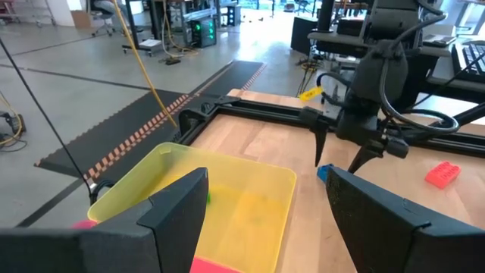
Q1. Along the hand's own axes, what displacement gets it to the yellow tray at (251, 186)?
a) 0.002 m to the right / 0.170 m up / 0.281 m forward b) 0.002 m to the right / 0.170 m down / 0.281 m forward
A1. b

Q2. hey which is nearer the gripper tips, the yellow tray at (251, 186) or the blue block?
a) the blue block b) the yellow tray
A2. b

